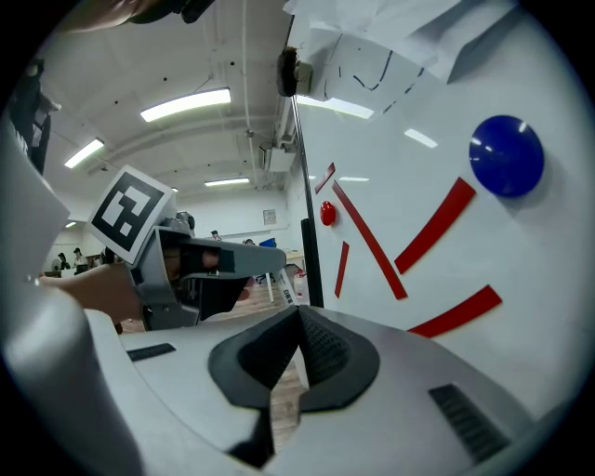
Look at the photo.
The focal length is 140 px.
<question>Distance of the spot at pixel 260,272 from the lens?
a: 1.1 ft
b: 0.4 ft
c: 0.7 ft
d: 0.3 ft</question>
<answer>b</answer>
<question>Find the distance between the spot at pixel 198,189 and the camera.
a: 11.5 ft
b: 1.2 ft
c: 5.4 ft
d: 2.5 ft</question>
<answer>a</answer>
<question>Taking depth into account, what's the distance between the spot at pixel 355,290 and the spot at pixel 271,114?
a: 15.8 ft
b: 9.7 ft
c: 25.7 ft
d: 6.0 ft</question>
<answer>b</answer>
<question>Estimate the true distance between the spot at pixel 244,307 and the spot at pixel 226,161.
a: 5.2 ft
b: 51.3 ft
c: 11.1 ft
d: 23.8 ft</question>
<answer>c</answer>
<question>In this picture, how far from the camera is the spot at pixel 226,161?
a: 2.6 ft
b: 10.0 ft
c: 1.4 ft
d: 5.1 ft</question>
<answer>b</answer>
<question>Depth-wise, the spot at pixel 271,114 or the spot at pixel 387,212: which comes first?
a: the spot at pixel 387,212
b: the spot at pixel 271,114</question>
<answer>a</answer>
